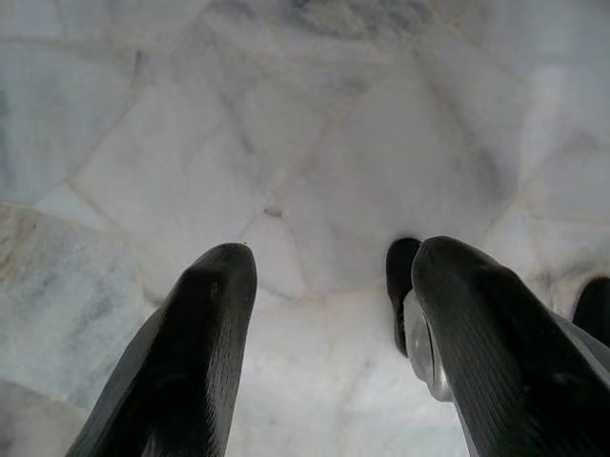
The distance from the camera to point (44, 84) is 30.8 inches.
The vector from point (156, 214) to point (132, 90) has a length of 9.5 inches.
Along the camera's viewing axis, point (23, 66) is 31.7 inches out.
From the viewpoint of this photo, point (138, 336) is 2.6 inches away.
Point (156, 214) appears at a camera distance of 27.7 inches.
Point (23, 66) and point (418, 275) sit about 39.6 inches from each other.
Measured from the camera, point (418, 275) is 4.0 inches away.
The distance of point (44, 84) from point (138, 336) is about 36.8 inches.
